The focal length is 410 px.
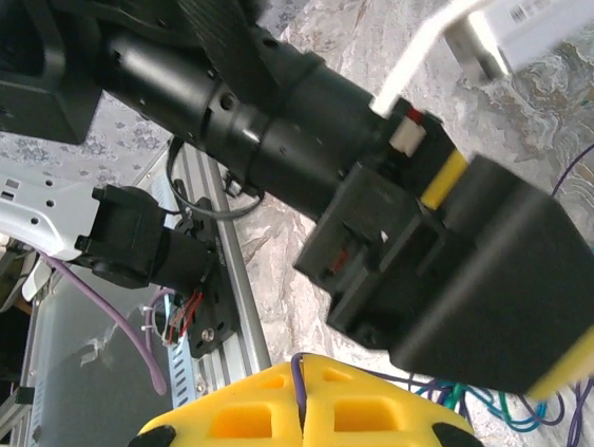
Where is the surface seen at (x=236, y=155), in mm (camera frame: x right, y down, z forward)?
(-22, -25, 152)

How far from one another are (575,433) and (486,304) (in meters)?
0.162

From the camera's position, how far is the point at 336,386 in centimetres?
7.6

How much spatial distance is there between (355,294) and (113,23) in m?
0.123

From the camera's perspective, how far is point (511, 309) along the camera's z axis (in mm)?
102

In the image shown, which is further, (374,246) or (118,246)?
(118,246)

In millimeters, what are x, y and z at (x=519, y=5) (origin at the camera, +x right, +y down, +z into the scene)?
(64, -63, 117)

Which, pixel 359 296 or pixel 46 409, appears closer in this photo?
pixel 359 296

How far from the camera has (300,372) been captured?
3.23 inches

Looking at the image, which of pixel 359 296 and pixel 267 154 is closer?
pixel 359 296

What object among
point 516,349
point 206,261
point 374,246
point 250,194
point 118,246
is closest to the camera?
point 516,349

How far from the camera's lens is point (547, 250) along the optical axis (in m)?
0.096

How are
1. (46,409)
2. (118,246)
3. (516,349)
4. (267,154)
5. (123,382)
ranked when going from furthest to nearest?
(46,409)
(123,382)
(118,246)
(267,154)
(516,349)

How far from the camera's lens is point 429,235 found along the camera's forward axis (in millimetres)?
109

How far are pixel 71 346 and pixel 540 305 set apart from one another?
0.745m

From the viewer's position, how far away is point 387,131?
0.141m

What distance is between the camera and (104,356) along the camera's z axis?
1.899 ft

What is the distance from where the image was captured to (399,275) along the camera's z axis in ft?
0.375

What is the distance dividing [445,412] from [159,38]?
0.418 feet

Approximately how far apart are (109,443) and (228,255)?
10.98 inches

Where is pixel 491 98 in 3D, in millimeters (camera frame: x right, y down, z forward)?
(145, -93, 304)

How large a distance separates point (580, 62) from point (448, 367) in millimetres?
260

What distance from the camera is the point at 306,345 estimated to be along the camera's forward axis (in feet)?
1.117
